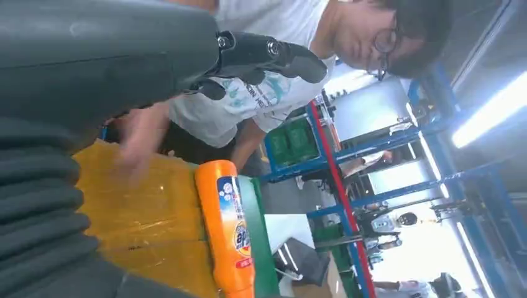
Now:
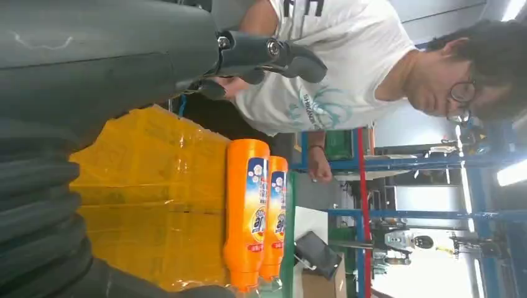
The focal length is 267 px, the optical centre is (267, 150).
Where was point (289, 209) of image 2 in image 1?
[256, 219]
